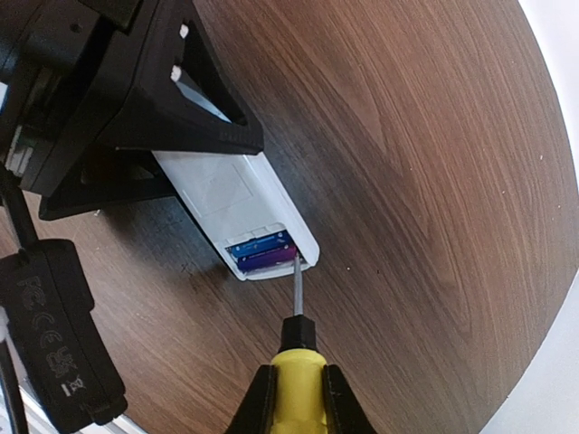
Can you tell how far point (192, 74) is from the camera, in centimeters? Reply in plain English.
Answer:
The range from the camera to point (192, 74) is 10.8 centimeters.
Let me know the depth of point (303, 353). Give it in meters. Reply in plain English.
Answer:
From the lens, point (303, 353) is about 0.088 meters away.
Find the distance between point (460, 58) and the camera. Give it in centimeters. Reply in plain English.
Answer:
Point (460, 58) has a depth from the camera of 25.4 centimeters.
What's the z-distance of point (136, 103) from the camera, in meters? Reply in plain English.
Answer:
In this image, the depth of point (136, 103) is roughly 0.060 meters.
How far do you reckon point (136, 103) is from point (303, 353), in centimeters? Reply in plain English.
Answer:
Going straight from point (136, 103) to point (303, 353) covers 8.3 centimeters.
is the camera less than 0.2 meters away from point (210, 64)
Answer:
Yes.
